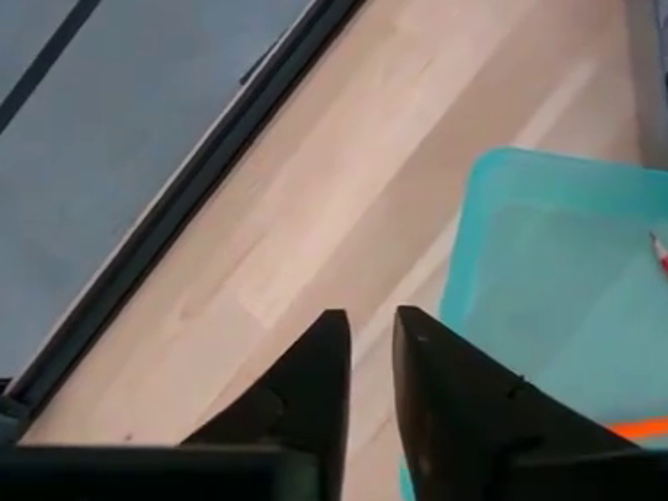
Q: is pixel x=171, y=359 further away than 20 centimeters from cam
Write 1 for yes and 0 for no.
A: 1
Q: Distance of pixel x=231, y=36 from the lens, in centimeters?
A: 148.9 centimeters.
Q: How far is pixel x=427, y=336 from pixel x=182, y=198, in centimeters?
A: 35.4 centimeters.
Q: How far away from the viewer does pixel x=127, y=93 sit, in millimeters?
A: 1542 millimeters.
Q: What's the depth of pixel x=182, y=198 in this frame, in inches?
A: 16.5 inches.
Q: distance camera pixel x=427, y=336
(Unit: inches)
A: 3.7 inches.
